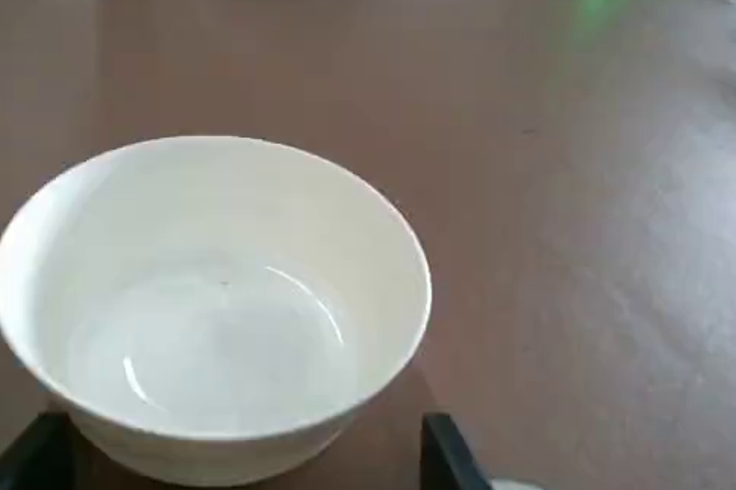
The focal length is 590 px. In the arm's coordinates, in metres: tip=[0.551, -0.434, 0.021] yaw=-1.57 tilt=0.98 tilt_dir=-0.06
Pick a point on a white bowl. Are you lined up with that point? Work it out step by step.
White bowl: at (214, 294)
Spot straight below the gripper: (248, 462)
Offset right in the image ≈ -0.015 m
Offset up in the image ≈ 0.059 m
Image right, in the arm's axes = (cos(yaw), sin(yaw)) = (cos(-1.57), sin(-1.57)) = (0.001, -1.000)
Image up, in the arm's axes = (-sin(yaw), cos(yaw)) = (1.000, 0.001)
Move = offset right × image right + offset up × image up = -0.015 × (0.001, -1.000) + 0.059 × (1.000, 0.001) = (0.059, 0.015) m
Target = tip + move = (0.551, -0.434) + (0.059, 0.015) = (0.610, -0.419) m
Length of the move = √(0.059² + 0.015²) = 0.061 m
Lined up (within 0.02 m)? 0.061 ≥ 0.02, so no
